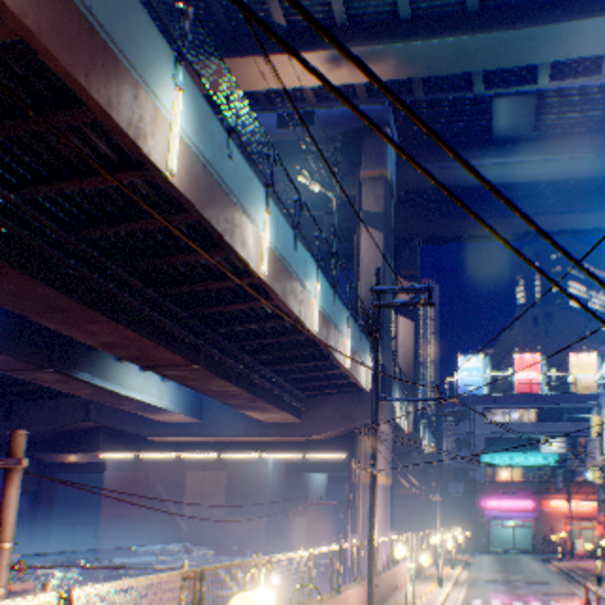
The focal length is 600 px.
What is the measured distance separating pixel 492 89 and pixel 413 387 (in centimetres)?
2115

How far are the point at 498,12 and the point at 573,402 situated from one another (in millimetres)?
41767

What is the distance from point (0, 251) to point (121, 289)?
3990 millimetres

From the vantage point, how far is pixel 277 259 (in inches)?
730

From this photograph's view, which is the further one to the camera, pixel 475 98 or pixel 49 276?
pixel 475 98

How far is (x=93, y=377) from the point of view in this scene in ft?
80.3

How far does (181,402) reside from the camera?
30.7 m

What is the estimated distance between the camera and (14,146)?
40.9ft

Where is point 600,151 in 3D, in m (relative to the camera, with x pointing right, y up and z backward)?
(17.87, 8.84, -35.64)

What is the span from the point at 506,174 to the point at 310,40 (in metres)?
15.5

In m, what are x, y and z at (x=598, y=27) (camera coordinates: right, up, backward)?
(12.42, 11.23, -25.67)

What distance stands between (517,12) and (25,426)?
32.2m

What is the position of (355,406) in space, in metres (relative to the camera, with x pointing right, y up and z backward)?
(2.77, -5.39, -30.23)

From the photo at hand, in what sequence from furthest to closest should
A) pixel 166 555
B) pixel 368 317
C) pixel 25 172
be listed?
pixel 166 555, pixel 368 317, pixel 25 172

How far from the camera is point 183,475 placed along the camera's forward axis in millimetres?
42663

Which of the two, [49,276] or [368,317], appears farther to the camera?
[368,317]

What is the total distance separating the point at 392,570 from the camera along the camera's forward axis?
21.5 meters

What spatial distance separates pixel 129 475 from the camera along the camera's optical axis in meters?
43.9

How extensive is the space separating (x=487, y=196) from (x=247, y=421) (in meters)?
24.6

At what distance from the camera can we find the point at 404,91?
33264mm

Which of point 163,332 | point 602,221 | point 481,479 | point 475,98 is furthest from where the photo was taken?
point 481,479

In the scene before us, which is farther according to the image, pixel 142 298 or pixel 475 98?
pixel 475 98

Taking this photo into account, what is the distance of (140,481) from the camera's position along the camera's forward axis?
43484 millimetres
